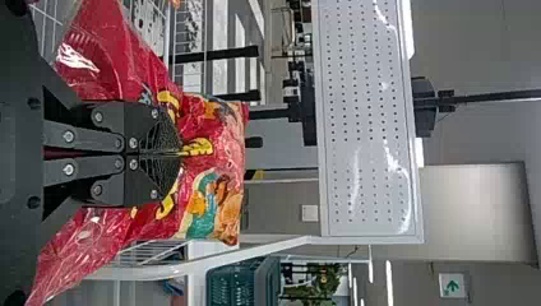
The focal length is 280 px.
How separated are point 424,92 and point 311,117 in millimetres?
602

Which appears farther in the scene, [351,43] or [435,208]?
[435,208]

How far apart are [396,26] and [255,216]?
183.1 centimetres

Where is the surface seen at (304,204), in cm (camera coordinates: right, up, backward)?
(24.2, -39.5, -211.4)

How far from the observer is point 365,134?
0.555 meters

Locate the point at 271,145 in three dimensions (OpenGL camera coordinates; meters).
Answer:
(-0.012, 0.057, -2.252)

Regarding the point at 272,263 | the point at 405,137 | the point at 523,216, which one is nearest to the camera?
the point at 405,137

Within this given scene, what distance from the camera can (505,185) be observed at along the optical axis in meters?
1.818

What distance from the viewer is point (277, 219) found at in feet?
7.031

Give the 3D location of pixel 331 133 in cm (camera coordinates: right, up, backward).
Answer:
(12.1, 4.1, -57.0)

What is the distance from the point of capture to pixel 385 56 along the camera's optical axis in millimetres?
569

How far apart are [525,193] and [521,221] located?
0.185 m

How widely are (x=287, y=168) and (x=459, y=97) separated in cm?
126.0

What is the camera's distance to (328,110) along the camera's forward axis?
577mm

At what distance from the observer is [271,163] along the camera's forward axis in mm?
2232

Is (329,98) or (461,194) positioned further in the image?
(461,194)

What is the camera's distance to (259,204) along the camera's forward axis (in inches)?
86.43

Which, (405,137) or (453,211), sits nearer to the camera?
(405,137)

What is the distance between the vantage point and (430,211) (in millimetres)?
1888

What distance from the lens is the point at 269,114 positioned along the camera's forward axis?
154.6cm

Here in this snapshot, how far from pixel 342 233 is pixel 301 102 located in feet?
3.550

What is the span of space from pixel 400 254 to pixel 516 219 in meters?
0.759

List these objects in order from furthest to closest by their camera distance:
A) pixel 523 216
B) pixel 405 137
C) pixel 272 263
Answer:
pixel 523 216
pixel 272 263
pixel 405 137
